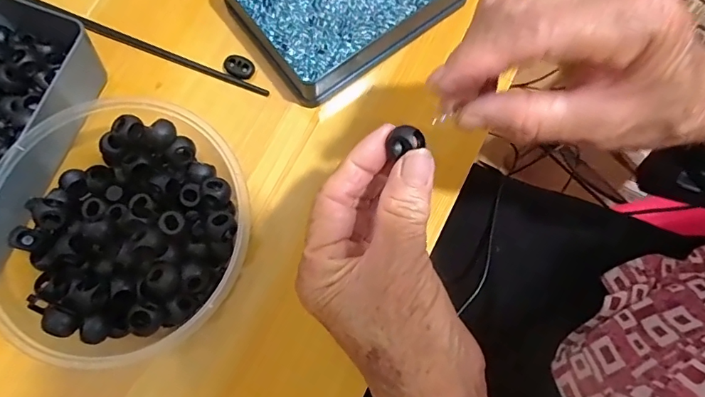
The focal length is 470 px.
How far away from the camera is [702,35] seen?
66.0 centimetres

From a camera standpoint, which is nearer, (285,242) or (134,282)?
(134,282)

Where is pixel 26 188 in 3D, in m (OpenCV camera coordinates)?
(-0.209, -0.006, 0.300)

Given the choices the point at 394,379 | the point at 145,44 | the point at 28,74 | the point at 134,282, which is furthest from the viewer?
the point at 145,44

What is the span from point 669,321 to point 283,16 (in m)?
0.341

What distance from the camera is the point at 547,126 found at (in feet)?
0.663

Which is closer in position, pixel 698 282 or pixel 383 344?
pixel 383 344

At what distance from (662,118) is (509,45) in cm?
7.6

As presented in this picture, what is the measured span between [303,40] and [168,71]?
10.0cm

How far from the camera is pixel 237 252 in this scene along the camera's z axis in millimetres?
255

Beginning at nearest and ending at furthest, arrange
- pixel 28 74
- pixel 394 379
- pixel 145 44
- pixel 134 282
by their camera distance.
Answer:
1. pixel 394 379
2. pixel 134 282
3. pixel 28 74
4. pixel 145 44

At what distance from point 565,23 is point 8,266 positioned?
340mm

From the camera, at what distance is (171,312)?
0.839 feet

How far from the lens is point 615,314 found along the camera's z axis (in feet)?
1.128

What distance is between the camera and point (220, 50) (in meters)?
0.334

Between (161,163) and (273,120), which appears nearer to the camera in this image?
(161,163)

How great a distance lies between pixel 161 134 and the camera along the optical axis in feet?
0.886

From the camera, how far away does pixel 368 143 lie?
22.1cm

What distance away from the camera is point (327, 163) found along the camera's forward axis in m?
0.317

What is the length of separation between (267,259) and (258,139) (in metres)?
0.083

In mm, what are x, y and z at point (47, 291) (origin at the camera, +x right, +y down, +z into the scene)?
(-170, 52, 260)

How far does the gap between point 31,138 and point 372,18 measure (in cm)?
22.3

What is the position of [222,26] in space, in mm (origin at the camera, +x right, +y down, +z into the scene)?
(-95, -125, 341)
